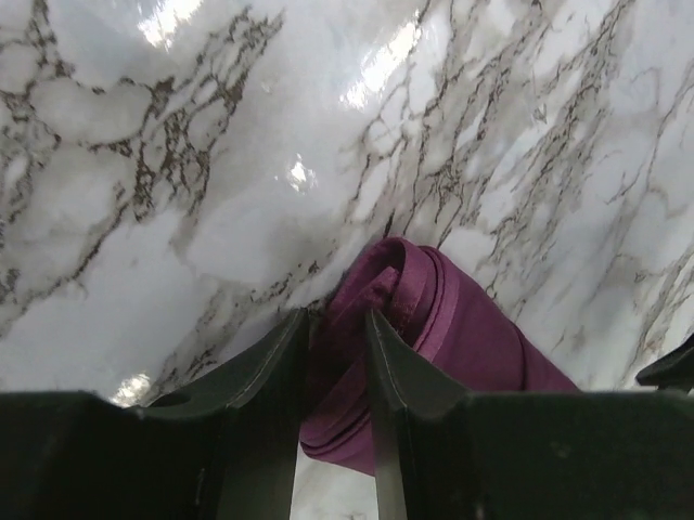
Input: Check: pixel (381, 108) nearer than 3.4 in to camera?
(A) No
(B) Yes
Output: (A) No
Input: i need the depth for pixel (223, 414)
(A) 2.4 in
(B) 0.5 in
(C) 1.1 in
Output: (A) 2.4 in
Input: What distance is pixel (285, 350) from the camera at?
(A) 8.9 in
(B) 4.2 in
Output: (B) 4.2 in
